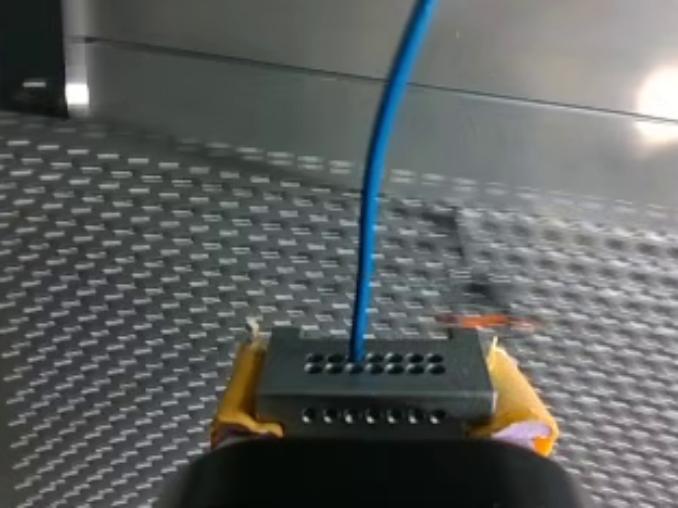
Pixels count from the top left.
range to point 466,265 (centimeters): 43.2
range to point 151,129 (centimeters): 42.7
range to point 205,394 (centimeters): 48.6
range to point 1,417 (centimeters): 51.4
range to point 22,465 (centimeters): 52.7
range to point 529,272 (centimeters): 42.8
